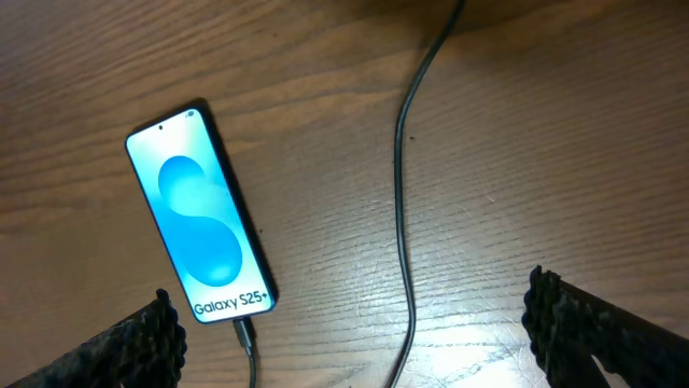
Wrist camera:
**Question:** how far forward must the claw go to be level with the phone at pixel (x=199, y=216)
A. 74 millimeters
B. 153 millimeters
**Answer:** B

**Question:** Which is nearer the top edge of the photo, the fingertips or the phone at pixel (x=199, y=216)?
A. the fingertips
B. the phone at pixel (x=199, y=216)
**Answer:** B

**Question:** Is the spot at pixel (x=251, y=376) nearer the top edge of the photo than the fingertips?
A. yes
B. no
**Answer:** B

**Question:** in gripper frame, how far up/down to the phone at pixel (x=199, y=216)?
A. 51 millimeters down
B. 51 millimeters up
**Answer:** A

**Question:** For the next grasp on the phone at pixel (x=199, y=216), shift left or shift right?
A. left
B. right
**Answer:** A

